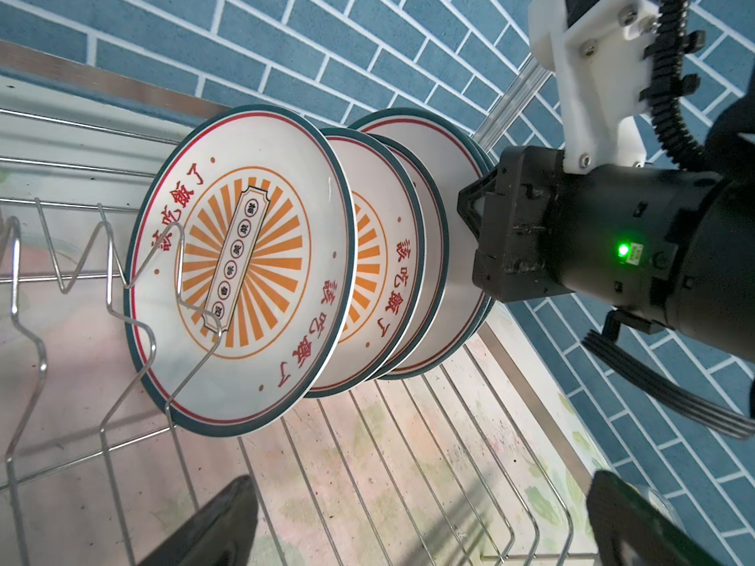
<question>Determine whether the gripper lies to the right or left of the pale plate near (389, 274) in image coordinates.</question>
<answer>right</answer>
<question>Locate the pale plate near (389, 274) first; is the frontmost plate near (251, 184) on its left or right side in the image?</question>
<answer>left</answer>
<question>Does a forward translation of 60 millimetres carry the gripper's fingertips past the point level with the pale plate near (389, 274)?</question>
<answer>No.</answer>
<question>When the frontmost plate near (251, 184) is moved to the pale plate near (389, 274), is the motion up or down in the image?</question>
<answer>down</answer>
